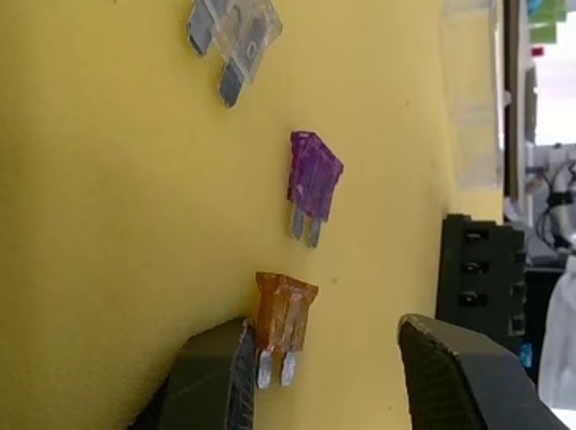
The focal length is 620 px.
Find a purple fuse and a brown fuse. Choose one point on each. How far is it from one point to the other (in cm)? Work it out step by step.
Purple fuse: pixel (313, 181), depth ≈ 12.1 cm
Brown fuse: pixel (281, 323), depth ≈ 10.6 cm
Gap across the image ≈ 2.7 cm
Depth gap = 12.1 − 10.6 = 1.5 cm
Total distance = √(gap across the image² + depth gap²) = √(2.7² + 1.5²) = 3.1 cm
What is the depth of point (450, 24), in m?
0.264
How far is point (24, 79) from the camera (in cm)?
6.2
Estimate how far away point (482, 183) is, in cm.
30.8
